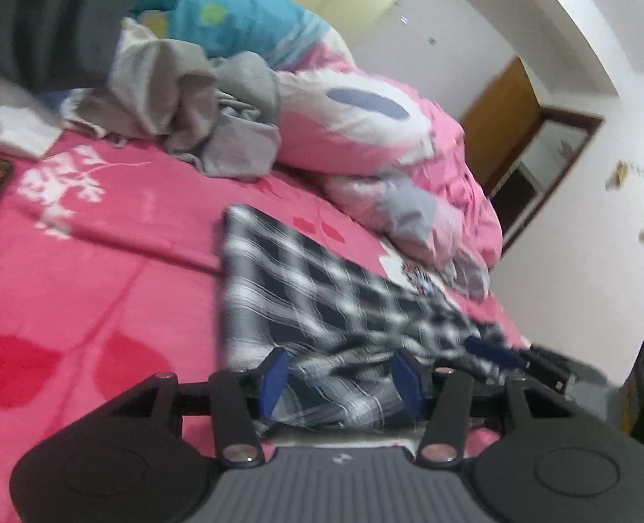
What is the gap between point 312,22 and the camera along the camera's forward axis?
24.80 inches

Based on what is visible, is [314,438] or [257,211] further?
[257,211]

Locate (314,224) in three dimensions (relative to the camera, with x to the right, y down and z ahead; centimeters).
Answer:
(-1.2, -5.9, 52.9)

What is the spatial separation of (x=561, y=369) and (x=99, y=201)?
401 millimetres

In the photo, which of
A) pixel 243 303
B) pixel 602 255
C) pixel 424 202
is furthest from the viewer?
pixel 602 255

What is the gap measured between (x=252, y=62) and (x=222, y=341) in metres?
0.46

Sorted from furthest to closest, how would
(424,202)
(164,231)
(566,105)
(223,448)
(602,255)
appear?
(566,105) → (602,255) → (424,202) → (164,231) → (223,448)

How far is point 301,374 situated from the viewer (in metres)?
0.18

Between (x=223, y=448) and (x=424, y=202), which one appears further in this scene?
(x=424, y=202)

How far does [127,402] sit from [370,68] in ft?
8.75

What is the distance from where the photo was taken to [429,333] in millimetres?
374

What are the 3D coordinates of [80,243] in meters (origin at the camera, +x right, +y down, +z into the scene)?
(-0.155, -0.013, 0.176)

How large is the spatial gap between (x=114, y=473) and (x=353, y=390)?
0.17m

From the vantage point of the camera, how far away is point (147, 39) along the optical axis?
1.199 feet

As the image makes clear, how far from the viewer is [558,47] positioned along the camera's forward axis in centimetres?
203.0

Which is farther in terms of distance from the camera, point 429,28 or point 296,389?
point 429,28

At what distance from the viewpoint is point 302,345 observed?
0.704 ft

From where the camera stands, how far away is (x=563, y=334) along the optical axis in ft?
4.62

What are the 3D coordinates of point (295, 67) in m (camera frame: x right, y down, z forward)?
(-0.065, -0.439, 0.670)

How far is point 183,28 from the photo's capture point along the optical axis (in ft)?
1.48

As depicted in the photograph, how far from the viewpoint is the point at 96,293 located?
6.24 inches

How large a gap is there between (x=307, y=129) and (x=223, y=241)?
0.36m

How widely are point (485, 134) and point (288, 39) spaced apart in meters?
2.22
